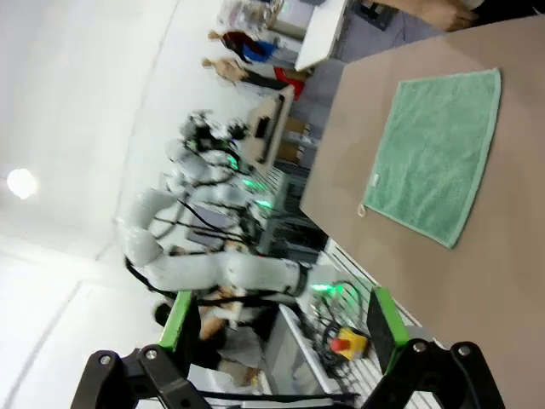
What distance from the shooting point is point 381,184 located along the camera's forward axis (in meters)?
0.715

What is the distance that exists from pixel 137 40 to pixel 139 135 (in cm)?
164.4

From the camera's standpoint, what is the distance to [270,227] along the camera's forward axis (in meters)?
2.152

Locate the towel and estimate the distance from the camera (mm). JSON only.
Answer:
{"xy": [438, 153], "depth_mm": 541}

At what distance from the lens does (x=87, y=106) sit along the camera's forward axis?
4.345m

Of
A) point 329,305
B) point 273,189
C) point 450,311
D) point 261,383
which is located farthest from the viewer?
point 273,189

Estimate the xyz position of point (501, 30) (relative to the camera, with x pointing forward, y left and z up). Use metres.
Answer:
(0.389, -0.432, 0.338)

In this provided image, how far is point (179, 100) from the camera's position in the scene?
466.4 centimetres

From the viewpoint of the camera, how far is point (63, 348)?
2.528 meters

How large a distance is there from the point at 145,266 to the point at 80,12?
5.513 metres

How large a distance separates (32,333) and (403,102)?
388.5cm

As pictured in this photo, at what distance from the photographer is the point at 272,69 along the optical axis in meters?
4.719

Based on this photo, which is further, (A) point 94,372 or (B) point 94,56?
(B) point 94,56

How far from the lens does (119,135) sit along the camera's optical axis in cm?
461.9

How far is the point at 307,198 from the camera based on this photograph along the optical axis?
1147mm

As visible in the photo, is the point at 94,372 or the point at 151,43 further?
the point at 151,43

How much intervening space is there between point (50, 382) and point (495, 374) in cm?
335.0

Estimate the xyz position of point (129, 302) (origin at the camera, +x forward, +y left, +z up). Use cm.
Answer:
(371.7, 195.3, -125.1)
